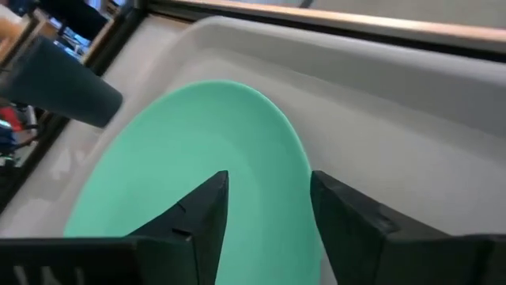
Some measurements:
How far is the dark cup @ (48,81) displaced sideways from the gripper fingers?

left by 22.6 cm

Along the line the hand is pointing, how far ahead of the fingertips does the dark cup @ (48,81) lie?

roughly 18.0 cm

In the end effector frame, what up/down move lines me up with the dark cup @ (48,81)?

up by 2.0 cm

